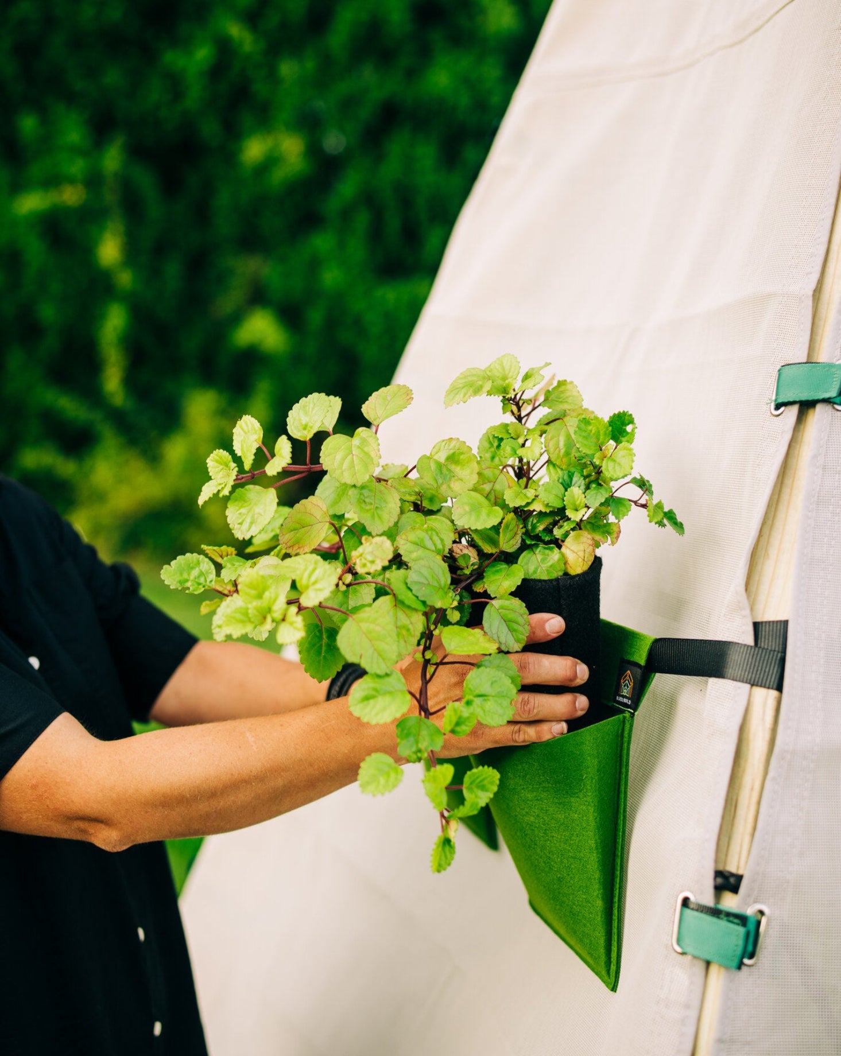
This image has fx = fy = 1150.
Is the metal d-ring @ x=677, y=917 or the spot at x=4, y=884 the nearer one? the metal d-ring @ x=677, y=917
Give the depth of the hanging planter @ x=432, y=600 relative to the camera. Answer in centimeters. 80.0 cm
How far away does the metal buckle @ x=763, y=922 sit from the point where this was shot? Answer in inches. 31.5 in
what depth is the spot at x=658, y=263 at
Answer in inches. 41.7 in
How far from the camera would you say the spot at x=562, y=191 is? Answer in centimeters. 121.6 cm
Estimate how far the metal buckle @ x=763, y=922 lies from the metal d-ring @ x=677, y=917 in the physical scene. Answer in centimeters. 5.9 cm
